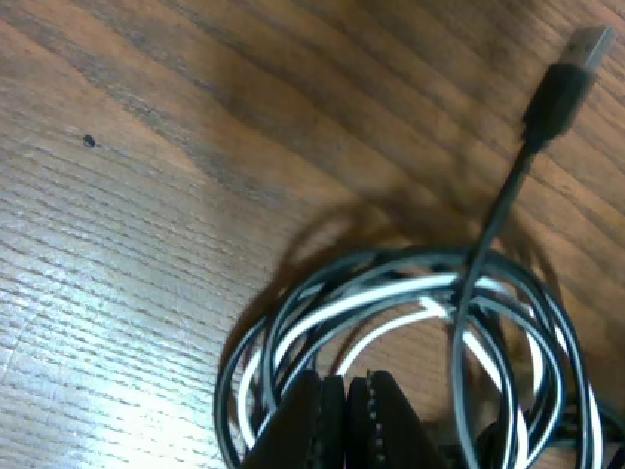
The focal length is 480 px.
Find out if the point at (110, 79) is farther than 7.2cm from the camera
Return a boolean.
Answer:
True
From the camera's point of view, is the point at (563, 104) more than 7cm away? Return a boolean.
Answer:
True
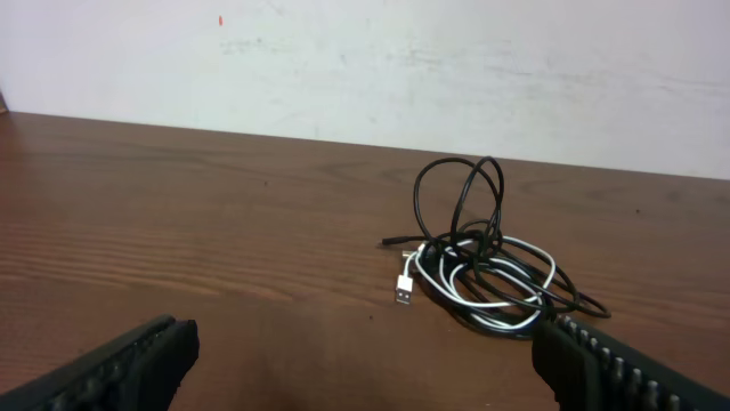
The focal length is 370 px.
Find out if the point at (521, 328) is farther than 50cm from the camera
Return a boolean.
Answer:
False
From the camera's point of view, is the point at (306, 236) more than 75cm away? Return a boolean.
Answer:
False
